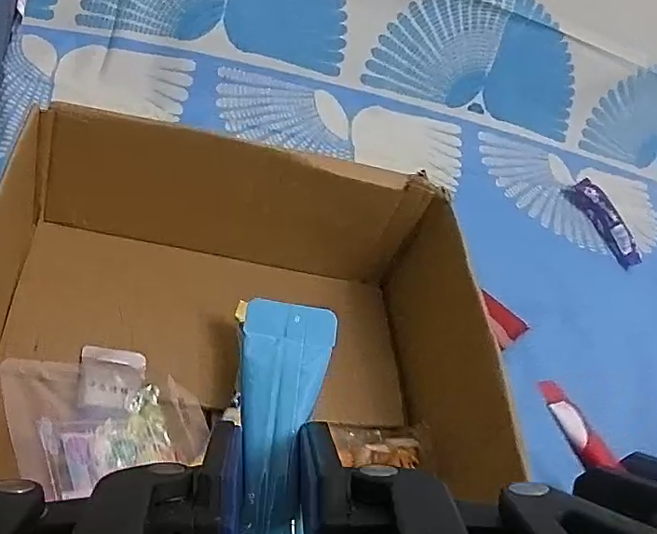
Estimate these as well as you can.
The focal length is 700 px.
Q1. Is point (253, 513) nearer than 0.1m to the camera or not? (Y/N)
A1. N.

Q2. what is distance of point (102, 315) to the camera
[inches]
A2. About 17.0in from the camera.

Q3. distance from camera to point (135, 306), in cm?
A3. The depth is 44.9cm.

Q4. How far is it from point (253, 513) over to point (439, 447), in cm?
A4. Around 28.2cm, point to point.

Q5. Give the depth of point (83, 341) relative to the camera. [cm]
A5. It's 41.4cm away.

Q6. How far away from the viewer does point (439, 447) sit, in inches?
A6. Maybe 16.1in.

